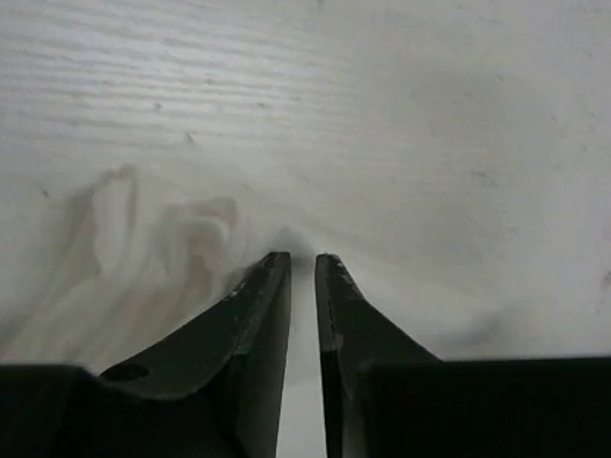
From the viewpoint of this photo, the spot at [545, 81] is 263 millimeters away.
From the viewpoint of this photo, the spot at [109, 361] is 167 millimeters away.
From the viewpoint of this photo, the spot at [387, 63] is 212 millimeters away.
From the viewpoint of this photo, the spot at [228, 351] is 85 millimeters away.
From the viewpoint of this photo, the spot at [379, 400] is 37 millimeters away.
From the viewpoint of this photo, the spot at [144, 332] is 172 millimeters away.
